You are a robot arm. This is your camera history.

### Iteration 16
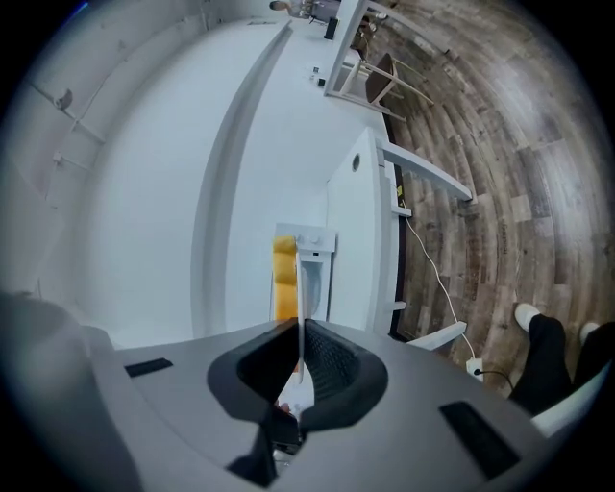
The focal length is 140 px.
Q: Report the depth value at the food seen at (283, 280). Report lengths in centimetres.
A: Maybe 12.0 centimeters.
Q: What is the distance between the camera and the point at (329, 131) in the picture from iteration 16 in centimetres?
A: It's about 99.1 centimeters away.
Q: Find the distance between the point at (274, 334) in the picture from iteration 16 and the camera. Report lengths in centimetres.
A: The depth is 7.8 centimeters.

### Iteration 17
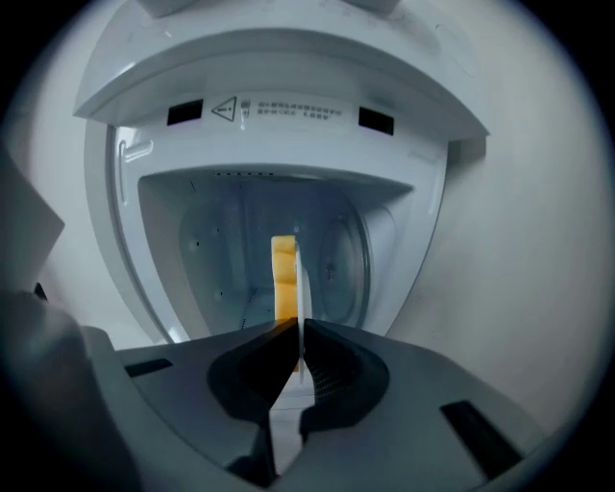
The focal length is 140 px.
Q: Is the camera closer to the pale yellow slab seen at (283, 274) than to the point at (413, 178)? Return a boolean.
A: false
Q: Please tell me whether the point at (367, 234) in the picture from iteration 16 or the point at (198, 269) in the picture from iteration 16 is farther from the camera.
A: It would be the point at (198, 269) in the picture from iteration 16.
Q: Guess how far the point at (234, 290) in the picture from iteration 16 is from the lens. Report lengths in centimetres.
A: Around 84.4 centimeters.
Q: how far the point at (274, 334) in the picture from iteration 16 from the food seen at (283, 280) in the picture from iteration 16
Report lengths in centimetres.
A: Just about 4.8 centimeters.
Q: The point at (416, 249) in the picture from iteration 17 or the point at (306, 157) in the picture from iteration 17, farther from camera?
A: Probably the point at (416, 249) in the picture from iteration 17.
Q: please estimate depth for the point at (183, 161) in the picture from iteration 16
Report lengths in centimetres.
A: Roughly 66.3 centimeters.
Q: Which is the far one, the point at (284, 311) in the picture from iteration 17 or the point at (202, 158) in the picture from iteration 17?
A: the point at (284, 311) in the picture from iteration 17
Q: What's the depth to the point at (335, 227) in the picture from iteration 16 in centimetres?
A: That's 62.0 centimeters.
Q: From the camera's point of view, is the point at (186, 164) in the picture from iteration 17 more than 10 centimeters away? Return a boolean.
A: false
